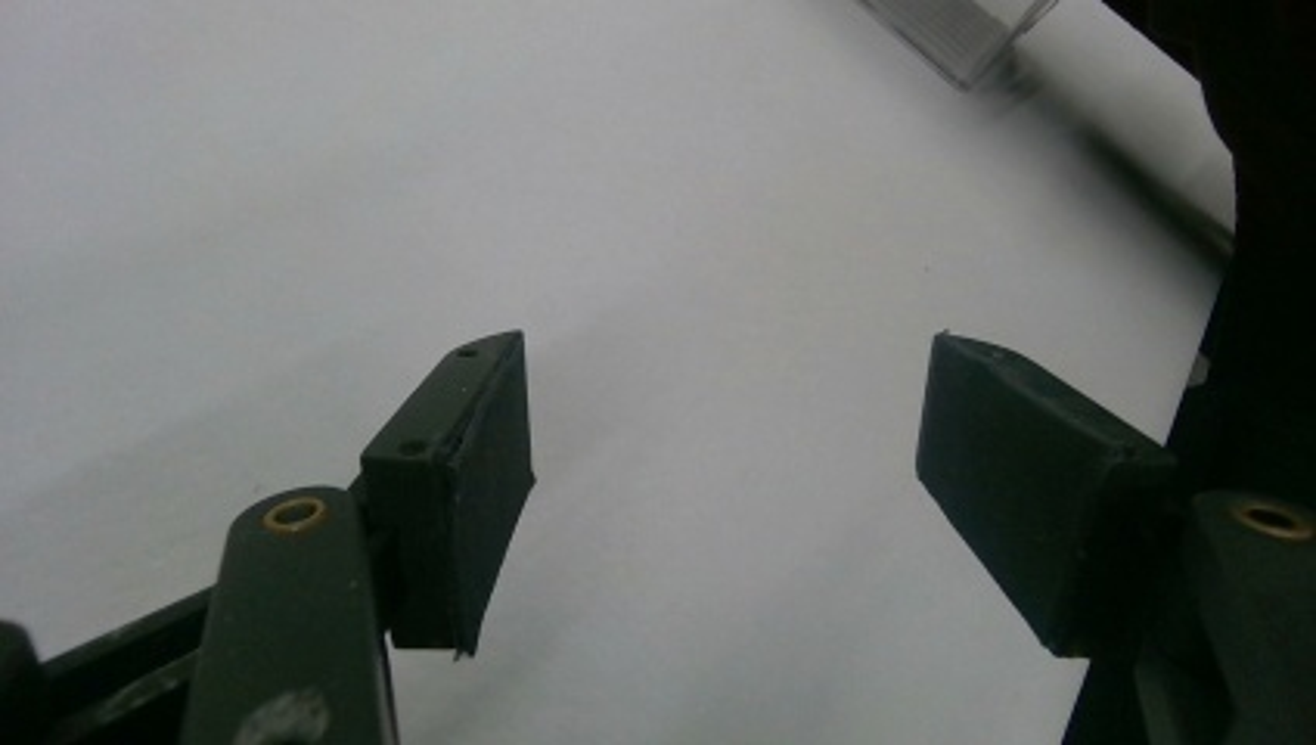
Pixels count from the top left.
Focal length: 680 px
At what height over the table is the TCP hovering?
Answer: Roughly 2.8 inches
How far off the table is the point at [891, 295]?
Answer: Roughly 0.0 inches
